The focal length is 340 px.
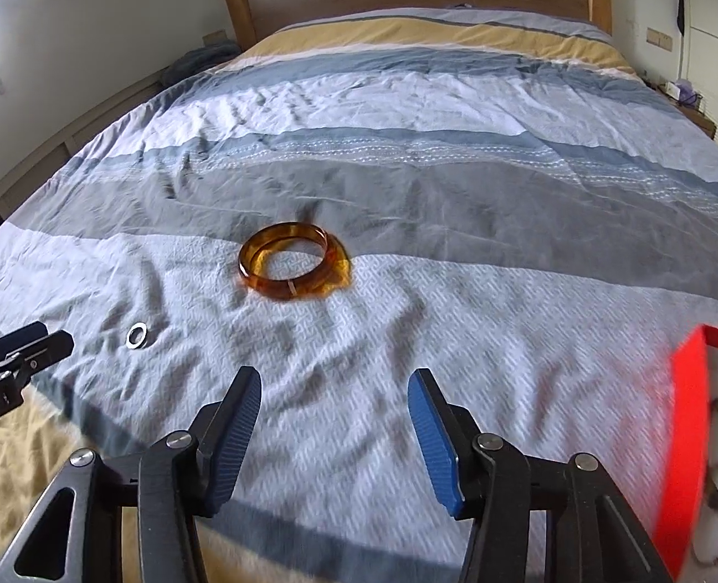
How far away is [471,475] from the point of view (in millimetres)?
69

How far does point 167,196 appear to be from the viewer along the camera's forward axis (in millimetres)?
377

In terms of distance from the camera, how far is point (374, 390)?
0.181m

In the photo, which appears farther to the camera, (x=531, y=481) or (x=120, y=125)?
(x=120, y=125)

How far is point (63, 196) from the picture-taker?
0.492 meters

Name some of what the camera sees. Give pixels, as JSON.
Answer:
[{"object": "red tray", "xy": [687, 442]}]

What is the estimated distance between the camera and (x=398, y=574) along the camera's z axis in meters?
0.114

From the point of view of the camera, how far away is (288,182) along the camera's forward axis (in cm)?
34.0

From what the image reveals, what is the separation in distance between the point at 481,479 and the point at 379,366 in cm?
12.3

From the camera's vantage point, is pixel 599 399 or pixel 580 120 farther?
pixel 580 120

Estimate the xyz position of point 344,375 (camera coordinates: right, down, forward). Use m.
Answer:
(-0.008, 0.048, 0.190)

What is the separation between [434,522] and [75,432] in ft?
0.799

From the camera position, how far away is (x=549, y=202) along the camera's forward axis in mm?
264

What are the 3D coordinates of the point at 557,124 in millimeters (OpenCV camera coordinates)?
(289, -236, 388)

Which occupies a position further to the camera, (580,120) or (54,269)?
(580,120)

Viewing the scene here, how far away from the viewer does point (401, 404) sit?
0.567 feet

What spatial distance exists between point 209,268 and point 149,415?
0.429 ft

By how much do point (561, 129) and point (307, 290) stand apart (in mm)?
412
